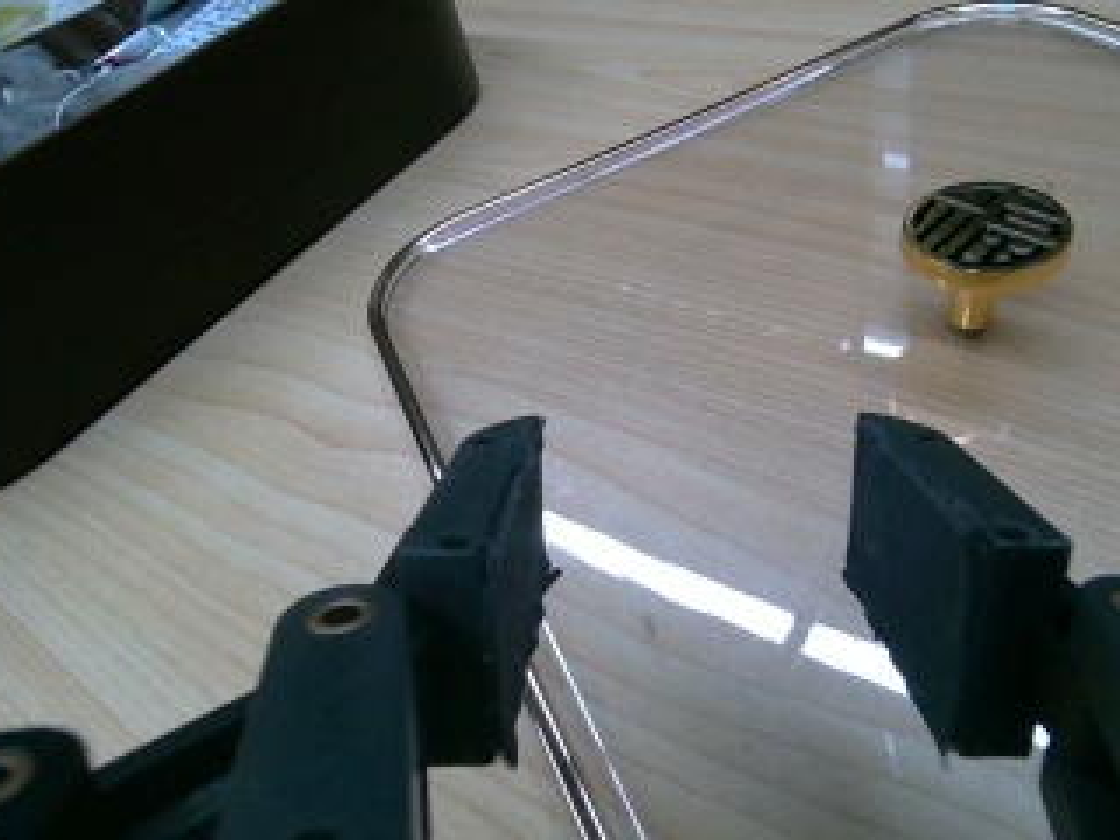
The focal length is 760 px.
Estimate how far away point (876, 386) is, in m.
0.17
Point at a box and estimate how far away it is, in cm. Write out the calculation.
Pixel: (71, 264)
Edge pixels: (91, 117), (209, 324)
Apparent size = sqrt((209 - 91)^2 + (324 - 117)^2) = 238 px
True size ≈ 6.1 cm
Distance = focal length * true size / apparent size = 760 * 6.1 / 238 = 19.5 cm
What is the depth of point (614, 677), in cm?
13.7
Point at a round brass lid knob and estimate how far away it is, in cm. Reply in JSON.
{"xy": [985, 236], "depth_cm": 15.5}
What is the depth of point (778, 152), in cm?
23.8
